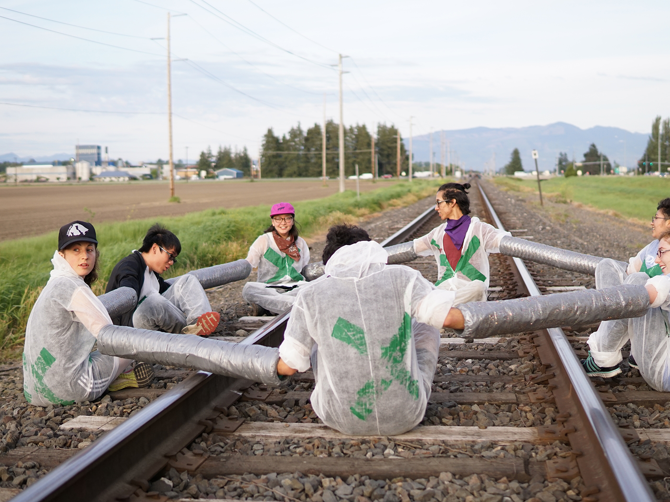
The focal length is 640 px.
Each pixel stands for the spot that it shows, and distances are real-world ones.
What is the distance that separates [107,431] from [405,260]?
10.9 ft

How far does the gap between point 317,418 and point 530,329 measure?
1.34 metres

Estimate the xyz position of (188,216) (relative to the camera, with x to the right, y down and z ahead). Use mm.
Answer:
(-4456, -1056, 19578)

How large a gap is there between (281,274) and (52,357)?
117 inches

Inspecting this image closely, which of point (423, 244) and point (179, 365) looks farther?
point (423, 244)

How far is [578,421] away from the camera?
333 cm

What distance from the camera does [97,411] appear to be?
13.1ft

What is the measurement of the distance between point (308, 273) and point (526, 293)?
7.74ft

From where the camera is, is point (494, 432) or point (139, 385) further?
point (139, 385)

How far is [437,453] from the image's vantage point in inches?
125

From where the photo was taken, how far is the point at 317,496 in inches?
111

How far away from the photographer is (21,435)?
3706mm

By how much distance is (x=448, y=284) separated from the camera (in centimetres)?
549

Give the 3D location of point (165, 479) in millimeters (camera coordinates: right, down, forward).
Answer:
(-800, 1076, 3039)

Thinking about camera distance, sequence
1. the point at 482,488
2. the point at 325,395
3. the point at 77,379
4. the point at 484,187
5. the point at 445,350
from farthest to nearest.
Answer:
the point at 484,187, the point at 445,350, the point at 77,379, the point at 325,395, the point at 482,488

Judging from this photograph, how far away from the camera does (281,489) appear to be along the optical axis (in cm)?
289

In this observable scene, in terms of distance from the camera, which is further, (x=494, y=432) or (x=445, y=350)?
(x=445, y=350)

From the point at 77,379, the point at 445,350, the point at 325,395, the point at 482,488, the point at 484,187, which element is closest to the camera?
the point at 482,488

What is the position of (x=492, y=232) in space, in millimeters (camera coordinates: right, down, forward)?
(1392, -167, 5584)

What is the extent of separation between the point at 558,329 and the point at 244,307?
3.56 metres

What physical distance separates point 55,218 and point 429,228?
71.1 feet

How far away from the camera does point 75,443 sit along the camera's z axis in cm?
353

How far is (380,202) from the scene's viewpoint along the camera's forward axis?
27.7 metres
